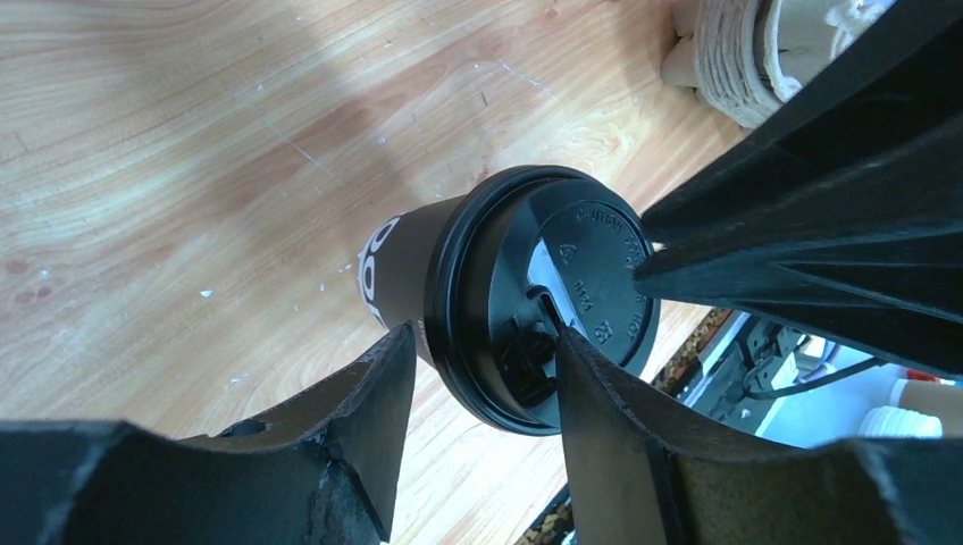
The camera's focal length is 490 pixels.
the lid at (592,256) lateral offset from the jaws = 35 mm right
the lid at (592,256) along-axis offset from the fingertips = 27 mm
